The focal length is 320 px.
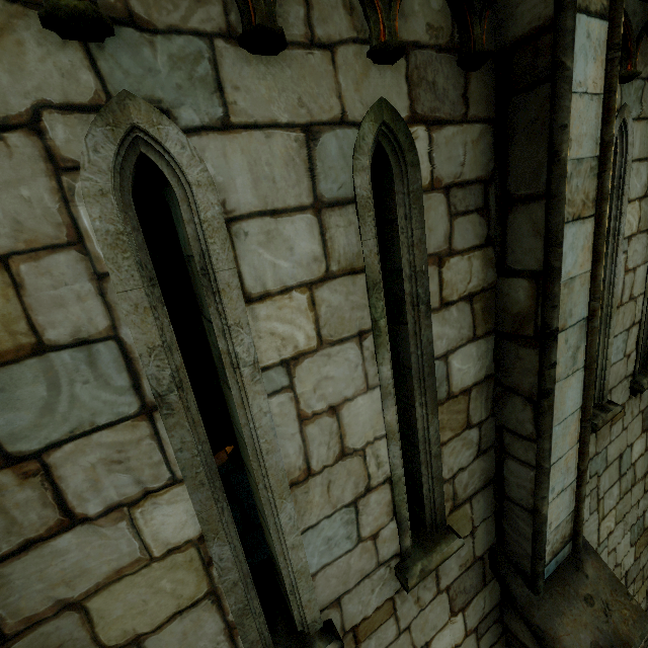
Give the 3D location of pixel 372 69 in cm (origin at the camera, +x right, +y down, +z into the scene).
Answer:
(20, -105, 133)

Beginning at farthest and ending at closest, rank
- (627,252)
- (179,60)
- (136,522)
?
(627,252) > (136,522) > (179,60)

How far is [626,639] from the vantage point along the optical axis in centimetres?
233

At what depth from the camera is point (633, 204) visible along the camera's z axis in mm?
2688

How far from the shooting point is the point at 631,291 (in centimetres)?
300

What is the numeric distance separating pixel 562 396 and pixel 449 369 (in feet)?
2.66

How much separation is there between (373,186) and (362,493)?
63.8 inches

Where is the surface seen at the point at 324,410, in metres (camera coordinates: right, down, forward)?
(0.00, 0.41, 1.52)

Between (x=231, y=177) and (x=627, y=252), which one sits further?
(x=627, y=252)

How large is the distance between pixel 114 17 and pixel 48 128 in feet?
1.22

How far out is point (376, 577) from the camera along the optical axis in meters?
1.94

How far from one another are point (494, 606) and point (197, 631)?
2.51 meters

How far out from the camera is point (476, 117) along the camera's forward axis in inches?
65.6

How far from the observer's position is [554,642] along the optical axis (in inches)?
88.2

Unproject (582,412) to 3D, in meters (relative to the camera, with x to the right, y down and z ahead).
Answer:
(1.78, 0.61, 2.23)

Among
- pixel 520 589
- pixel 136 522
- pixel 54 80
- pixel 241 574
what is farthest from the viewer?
pixel 520 589

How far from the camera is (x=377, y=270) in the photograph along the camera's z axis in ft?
4.97

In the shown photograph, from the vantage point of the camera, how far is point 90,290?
1011 millimetres

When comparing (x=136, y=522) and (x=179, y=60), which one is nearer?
(x=179, y=60)

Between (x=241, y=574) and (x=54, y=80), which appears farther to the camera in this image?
(x=241, y=574)

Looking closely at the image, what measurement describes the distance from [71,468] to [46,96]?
43.8 inches

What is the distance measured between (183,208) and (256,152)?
330 mm

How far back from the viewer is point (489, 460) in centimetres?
231
